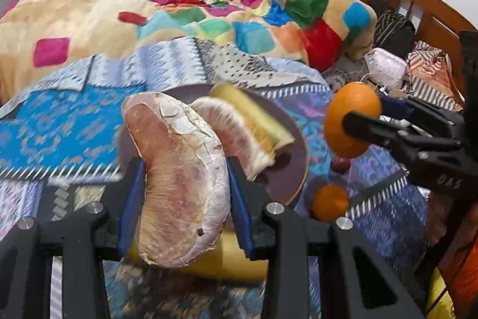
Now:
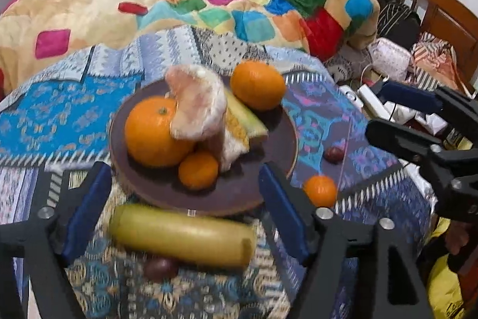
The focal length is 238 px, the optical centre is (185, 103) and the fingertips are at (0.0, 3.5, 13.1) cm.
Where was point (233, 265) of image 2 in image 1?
[253, 278]
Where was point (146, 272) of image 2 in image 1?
[163, 289]
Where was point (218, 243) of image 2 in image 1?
[239, 256]
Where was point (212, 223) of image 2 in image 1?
[231, 236]
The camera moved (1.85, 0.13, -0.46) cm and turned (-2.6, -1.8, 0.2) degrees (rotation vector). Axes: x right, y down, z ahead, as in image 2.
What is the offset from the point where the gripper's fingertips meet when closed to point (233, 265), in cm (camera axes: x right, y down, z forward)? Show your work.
Match in image 1: (253, 278)
Lens distortion: too large to triangulate
Estimated depth ≈ 13.6 cm
Right of the camera ≈ 3.3 cm
Down from the camera ≈ 11.4 cm
From the fingertips = (right, down, depth) - fingertips = (3.3, 11.4, 13.6) - (0.0, 3.5, 13.1) = (3.3, 7.9, 0.5) cm
Between the fingers? no
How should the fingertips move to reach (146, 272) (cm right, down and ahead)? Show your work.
Match in image 1: (163, 289)
Lens distortion: too large to triangulate
Estimated depth ≈ 14.3 cm
Right of the camera ≈ -2.9 cm
Down from the camera ≈ 12.7 cm
From the fingertips = (right, down, depth) - fingertips = (-2.9, 12.7, 14.3) - (0.0, 3.5, 13.1) = (-2.9, 9.2, 1.2) cm
Between the fingers? no
